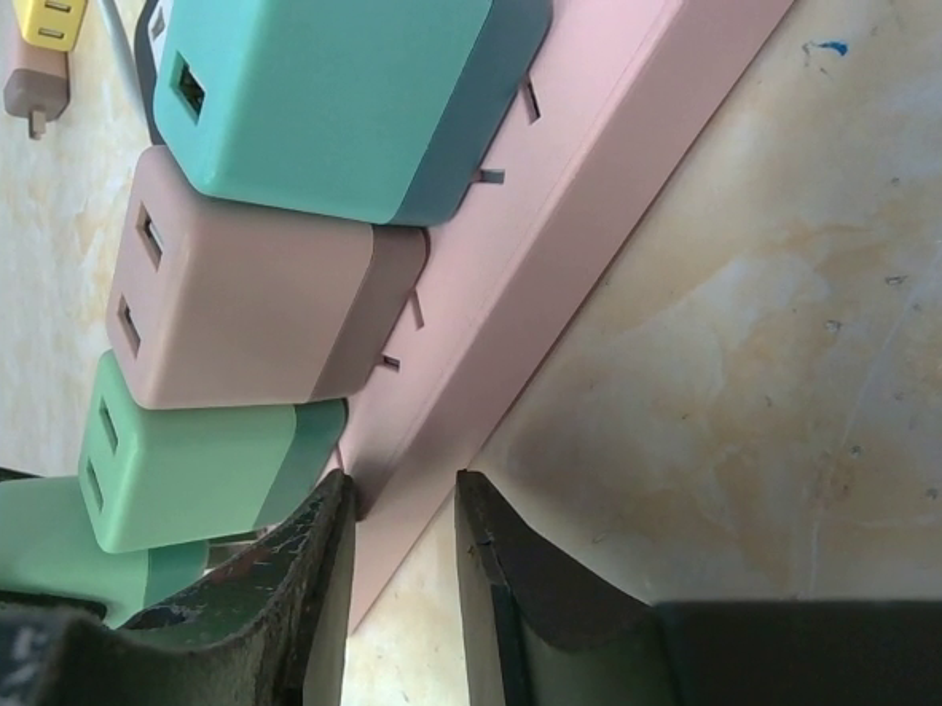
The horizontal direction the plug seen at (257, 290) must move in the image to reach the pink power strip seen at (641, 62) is right.
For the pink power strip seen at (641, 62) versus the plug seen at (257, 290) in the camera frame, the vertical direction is up.
